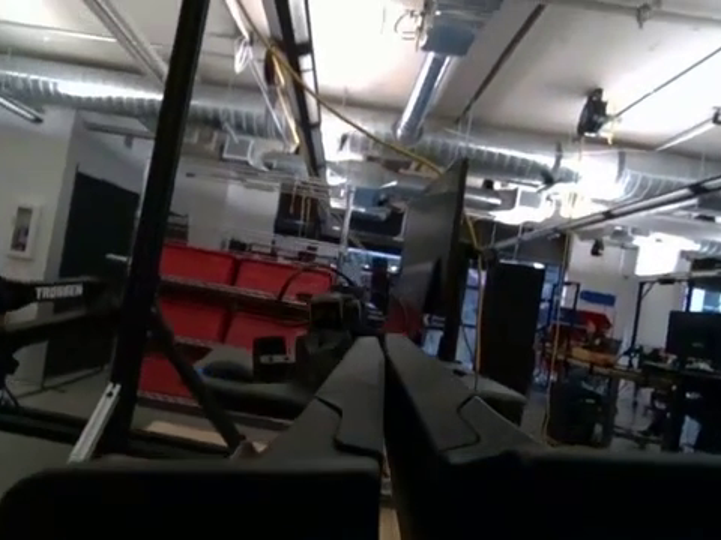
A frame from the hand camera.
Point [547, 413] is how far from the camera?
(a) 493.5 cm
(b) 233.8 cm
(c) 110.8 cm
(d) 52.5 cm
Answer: a
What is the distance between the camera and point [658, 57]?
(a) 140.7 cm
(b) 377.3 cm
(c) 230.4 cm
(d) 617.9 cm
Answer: b
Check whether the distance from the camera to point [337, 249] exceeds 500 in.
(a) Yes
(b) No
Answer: b
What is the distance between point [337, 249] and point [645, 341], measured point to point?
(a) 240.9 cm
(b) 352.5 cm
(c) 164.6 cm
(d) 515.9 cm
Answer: b
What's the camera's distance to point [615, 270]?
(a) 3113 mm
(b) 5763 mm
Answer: b
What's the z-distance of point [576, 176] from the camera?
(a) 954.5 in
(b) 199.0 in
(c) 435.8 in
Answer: b
